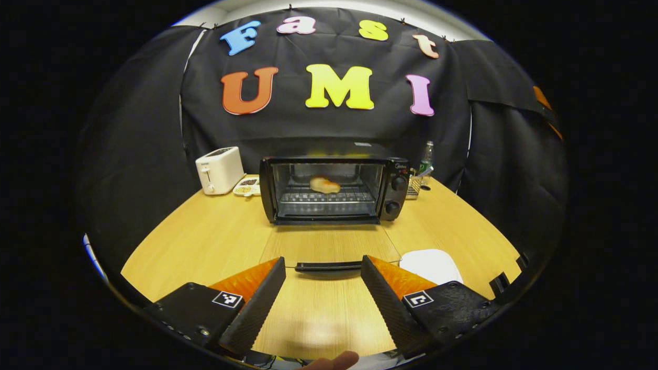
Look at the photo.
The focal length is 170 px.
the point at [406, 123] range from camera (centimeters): 72.6
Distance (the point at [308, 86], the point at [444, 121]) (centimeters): 75.6
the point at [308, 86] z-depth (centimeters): 64.0
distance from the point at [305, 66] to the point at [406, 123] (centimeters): 58.7
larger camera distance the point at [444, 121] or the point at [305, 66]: point at [444, 121]
